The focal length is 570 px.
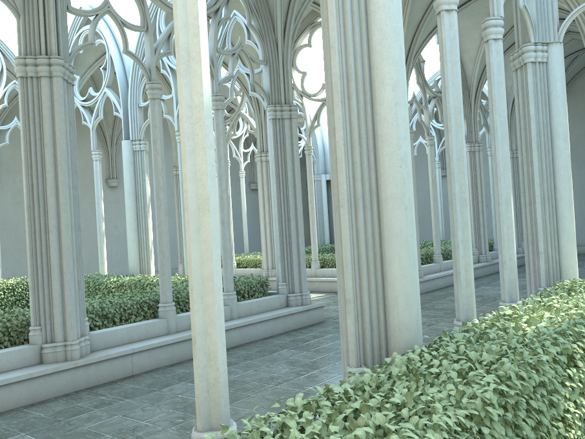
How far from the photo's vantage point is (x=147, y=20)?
851cm

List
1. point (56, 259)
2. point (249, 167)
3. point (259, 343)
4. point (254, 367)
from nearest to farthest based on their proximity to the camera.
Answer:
1. point (56, 259)
2. point (254, 367)
3. point (259, 343)
4. point (249, 167)

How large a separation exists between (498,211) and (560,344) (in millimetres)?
2733

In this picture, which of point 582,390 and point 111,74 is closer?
point 582,390

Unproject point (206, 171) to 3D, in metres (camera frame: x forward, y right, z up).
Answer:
(2.94, -0.44, 0.25)

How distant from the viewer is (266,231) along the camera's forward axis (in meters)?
17.0

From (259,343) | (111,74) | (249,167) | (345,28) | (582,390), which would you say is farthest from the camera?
(249,167)

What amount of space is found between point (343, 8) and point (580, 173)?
2235 centimetres

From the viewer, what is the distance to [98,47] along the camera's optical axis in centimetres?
1592

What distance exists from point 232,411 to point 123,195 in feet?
59.8

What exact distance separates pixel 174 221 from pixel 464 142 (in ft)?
66.4

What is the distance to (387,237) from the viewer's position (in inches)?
159

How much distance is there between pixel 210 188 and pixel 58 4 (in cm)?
562

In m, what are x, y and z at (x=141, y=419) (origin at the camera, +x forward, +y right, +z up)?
(5.67, -1.49, -1.98)

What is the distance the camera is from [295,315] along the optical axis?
33.3 feet

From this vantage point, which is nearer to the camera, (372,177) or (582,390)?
(372,177)

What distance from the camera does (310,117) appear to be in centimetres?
2536

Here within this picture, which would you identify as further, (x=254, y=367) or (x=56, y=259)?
(x=254, y=367)

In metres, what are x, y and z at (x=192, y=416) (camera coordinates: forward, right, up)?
(5.69, -0.99, -1.95)

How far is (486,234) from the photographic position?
17686 millimetres

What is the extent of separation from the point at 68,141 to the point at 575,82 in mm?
22092

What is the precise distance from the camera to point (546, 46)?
7636 mm

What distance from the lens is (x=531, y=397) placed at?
12.7ft
